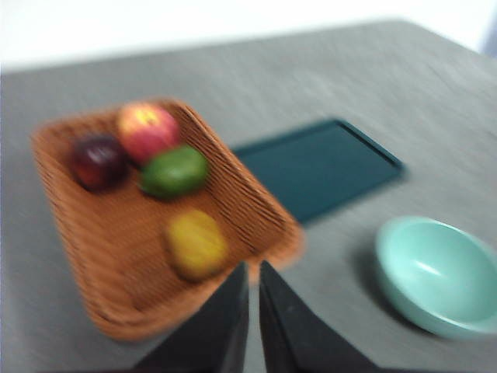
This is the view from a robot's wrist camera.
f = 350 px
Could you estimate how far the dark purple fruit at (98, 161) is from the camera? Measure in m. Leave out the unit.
0.390
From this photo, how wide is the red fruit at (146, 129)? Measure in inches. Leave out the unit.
2.7
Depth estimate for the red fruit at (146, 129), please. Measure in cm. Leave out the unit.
41.4
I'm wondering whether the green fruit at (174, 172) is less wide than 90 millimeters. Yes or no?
Yes.
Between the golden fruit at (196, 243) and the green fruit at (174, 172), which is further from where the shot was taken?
green fruit
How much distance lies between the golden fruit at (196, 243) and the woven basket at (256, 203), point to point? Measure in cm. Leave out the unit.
8.1
